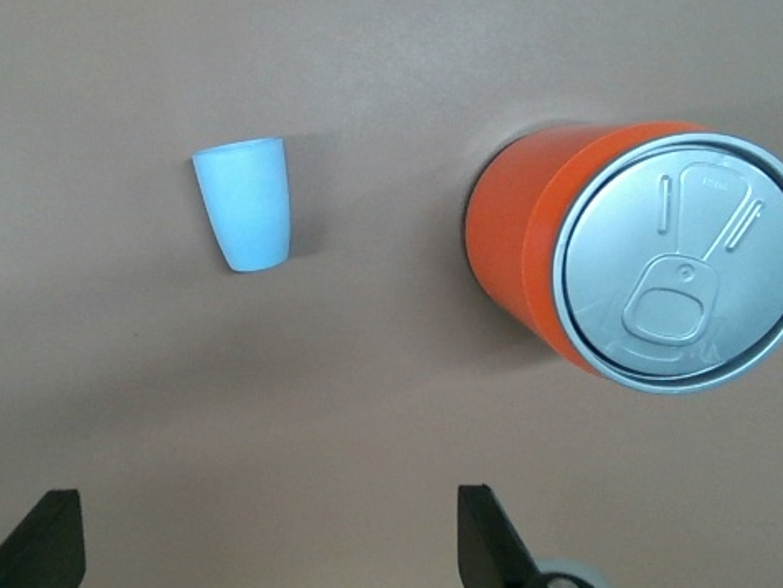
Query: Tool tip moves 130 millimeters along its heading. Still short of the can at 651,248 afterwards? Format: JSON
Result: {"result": true}
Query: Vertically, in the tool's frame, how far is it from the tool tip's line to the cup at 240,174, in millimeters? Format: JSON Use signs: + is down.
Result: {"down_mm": -90}
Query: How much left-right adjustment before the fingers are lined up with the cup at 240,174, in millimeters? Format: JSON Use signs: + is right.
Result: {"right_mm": -44}
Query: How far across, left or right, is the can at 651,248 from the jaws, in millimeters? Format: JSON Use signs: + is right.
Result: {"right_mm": 221}
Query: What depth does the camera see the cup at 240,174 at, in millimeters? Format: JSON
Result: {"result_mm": 512}
